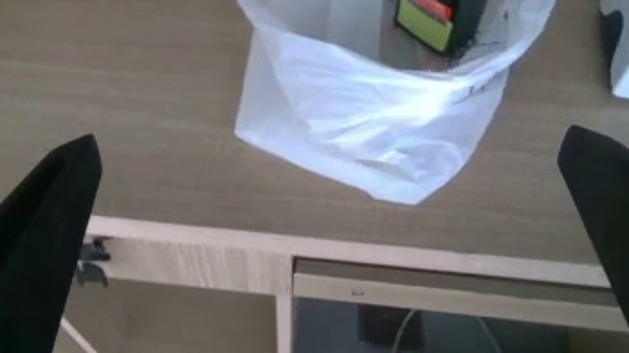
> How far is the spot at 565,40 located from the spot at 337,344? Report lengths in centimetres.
The spot at 565,40 and the spot at 337,344 are 68.8 cm apart.
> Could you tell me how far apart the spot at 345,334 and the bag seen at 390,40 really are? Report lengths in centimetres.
The actual distance between the spot at 345,334 and the bag seen at 390,40 is close to 68.1 cm.
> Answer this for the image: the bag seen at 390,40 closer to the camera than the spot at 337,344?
yes
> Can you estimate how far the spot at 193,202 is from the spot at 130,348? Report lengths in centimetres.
Measured in 3D, the distance from the spot at 130,348 to the spot at 193,202 is 59.6 cm.
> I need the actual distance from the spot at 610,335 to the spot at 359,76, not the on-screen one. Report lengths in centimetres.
The Euclidean distance from the spot at 610,335 to the spot at 359,76 measures 79.7 cm.
